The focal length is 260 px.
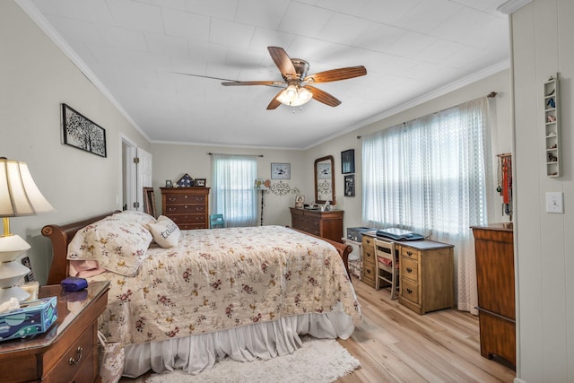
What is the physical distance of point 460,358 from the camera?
78.5 inches

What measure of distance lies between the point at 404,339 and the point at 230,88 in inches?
119

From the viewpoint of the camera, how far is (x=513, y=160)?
1659 mm

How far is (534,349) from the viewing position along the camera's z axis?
1562 millimetres

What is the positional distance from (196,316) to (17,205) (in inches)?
55.3

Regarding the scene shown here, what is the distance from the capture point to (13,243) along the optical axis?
3.34 ft

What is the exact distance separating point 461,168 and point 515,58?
138 centimetres

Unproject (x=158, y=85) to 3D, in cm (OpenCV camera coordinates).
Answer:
(-138, -114, 276)

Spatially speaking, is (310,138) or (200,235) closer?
(200,235)

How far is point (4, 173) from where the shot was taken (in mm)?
969

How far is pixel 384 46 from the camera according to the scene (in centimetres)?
209

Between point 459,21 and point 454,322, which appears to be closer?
point 459,21

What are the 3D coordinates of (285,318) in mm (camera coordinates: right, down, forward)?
(-12, 1113, 2248)

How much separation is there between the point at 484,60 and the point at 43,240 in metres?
3.86

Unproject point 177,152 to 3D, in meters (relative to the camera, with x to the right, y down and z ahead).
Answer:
(-2.46, -0.88, 5.77)

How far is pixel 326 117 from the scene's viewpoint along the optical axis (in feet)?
13.1

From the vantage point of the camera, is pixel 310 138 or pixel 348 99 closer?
pixel 348 99

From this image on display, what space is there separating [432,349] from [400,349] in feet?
0.86

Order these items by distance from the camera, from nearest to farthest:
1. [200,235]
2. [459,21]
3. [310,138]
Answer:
[459,21] → [200,235] → [310,138]

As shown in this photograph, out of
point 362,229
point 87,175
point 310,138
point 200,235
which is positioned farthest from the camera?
point 310,138

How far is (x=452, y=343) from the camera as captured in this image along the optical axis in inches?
86.1

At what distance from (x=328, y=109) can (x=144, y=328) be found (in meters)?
3.23

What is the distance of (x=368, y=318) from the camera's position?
104 inches
